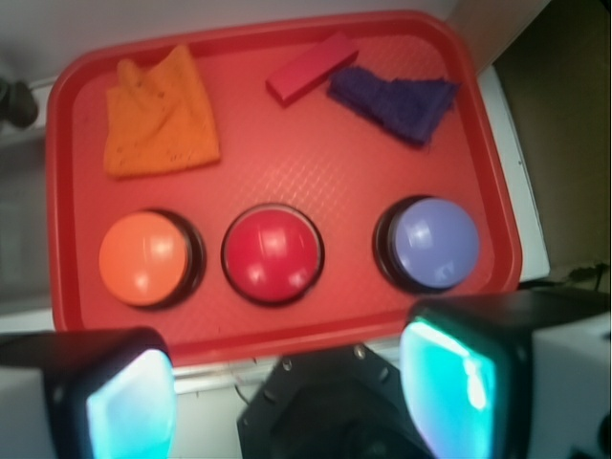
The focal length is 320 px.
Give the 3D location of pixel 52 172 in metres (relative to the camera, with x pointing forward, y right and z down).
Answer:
(0.271, -0.215, -0.056)

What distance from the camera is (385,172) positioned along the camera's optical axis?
288 millimetres

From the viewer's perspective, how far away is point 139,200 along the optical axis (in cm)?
28.0

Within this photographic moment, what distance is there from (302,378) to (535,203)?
283 mm

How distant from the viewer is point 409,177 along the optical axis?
0.289 m

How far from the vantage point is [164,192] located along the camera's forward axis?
0.923 ft

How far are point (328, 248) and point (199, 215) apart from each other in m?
0.118

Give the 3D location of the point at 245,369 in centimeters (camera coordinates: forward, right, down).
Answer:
(26.7, -3.9, 11.6)

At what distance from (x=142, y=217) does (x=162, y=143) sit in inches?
2.99

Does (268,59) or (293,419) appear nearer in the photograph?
(293,419)

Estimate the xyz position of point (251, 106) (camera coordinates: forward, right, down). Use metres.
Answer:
(0.295, -0.037, -0.120)

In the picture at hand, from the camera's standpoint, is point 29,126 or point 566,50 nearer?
point 566,50

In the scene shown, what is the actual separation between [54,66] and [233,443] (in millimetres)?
401

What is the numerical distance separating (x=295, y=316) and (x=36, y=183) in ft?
0.914

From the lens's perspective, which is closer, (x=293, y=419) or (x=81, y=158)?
(x=293, y=419)

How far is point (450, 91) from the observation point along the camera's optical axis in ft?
0.946

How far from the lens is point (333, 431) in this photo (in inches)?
7.37

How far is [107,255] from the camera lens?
9.53 inches

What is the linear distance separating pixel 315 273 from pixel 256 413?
0.120m

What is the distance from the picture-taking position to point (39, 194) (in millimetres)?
287

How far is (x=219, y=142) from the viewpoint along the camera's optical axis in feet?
0.945
